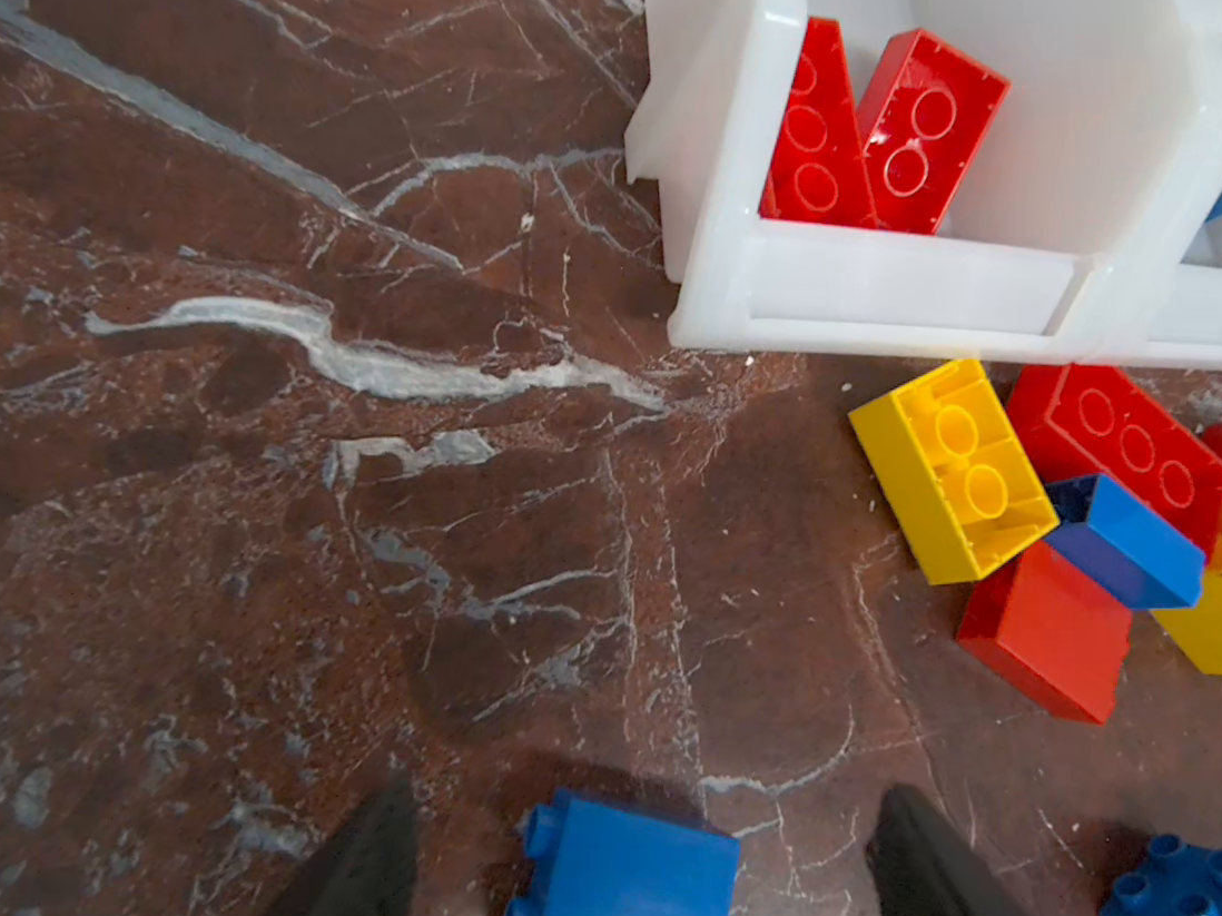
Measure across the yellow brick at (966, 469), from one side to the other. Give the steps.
True size ≈ 3.8 cm
Opposite edges: (891, 507), (1019, 443)
Apparent size = √((1019 - 891)² + (507 - 443)²) = 143 px
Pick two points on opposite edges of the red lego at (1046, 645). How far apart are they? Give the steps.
True size ≈ 3.5 cm
Opposite edges: (1015, 686), (1095, 583)
Apparent size = √((1095 - 1015)² + (686 - 583)²) = 130 px
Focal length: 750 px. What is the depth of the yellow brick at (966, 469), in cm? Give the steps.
Distance from the camera = focal length · true size / apparent size = 750 · 3.8 / 143 = 19.9 cm
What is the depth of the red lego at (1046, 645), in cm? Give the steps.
Distance from the camera = focal length · true size / apparent size = 750 · 3.5 / 130 = 20.2 cm
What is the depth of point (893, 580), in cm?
20.4
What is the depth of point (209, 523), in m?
0.154
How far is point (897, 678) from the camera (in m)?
0.197
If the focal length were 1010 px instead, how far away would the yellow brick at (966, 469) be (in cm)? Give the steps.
Distance from the camera = focal length · true size / apparent size = 1010 · 3.8 / 143 = 26.8 cm
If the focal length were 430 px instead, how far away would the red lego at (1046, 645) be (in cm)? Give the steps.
Distance from the camera = focal length · true size / apparent size = 430 · 3.5 / 130 = 11.6 cm
